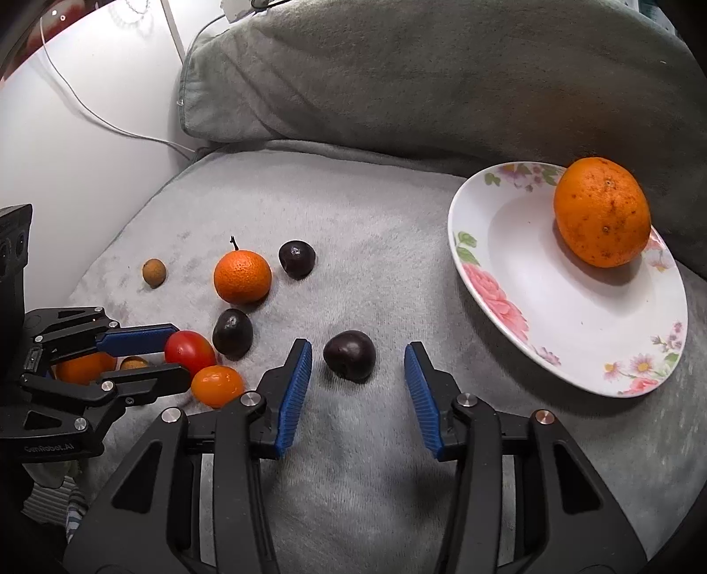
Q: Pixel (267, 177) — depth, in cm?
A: About 27.5 cm.
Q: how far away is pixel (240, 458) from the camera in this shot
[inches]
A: About 2.0 in.
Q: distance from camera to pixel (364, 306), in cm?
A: About 15.3 cm.
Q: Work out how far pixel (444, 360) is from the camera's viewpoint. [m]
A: About 0.124 m.
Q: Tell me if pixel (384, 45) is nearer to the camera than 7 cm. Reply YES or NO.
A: NO.
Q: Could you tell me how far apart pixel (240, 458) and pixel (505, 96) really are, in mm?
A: About 235 mm.
